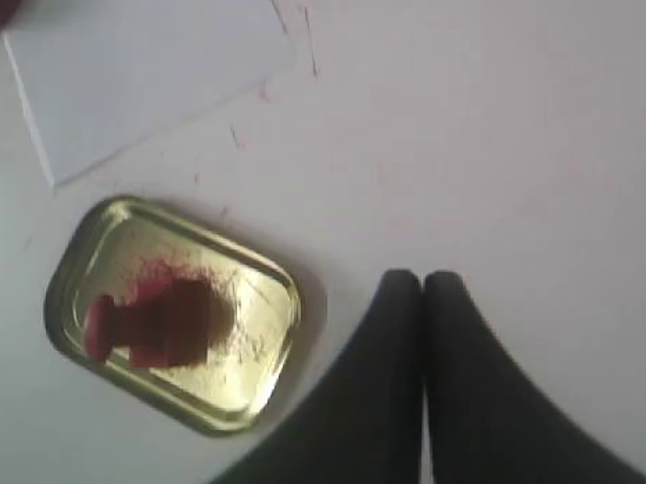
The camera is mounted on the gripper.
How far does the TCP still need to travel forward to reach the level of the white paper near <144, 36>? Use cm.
27.4 cm
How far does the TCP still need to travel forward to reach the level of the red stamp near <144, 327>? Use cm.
15.3 cm
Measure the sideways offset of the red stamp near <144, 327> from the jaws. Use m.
Left: 0.115 m
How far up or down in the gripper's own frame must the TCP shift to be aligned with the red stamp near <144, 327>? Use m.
Down: 0.094 m
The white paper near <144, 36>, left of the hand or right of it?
Left
